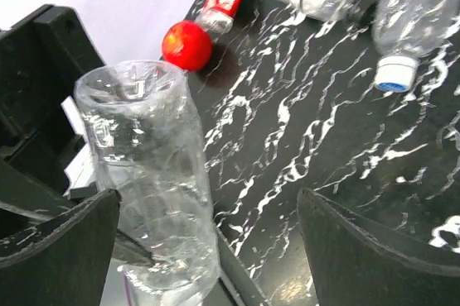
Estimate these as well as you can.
Q1. which way from the blue label is the gripper in the image, left or right?
A1. left

Q2. Is the labelled bottle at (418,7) horizontally offset to the right of the gripper?
A2. Yes

Q3. To line up with the white cap at (396,69), should the gripper slide right or left?
A3. right

Q4. Which way, up or down in the image, would the labelled bottle have to slide to end up at the white cap at (396,69)?
A4. down

Q5. For reaching the blue label, does the labelled bottle go up or down in the picture?
A5. down

